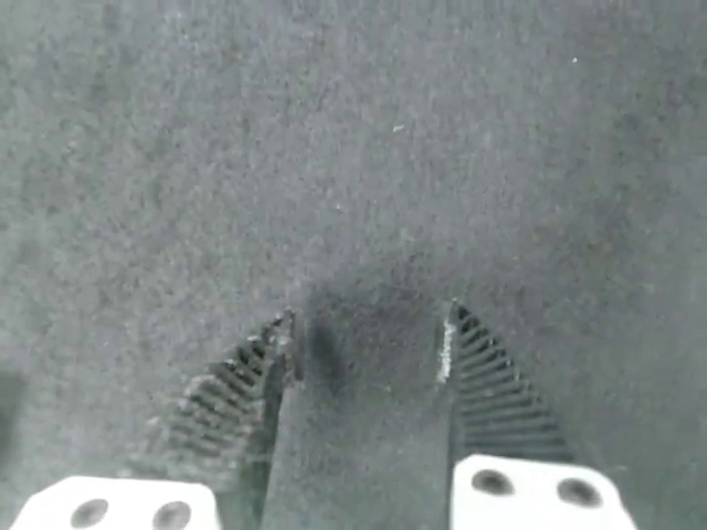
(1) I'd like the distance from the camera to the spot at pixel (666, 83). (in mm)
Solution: approx. 135 mm
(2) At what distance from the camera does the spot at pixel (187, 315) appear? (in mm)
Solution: approx. 132 mm
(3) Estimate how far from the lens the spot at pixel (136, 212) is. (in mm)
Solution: approx. 129 mm
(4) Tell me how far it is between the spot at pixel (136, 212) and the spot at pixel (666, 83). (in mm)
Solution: approx. 144 mm
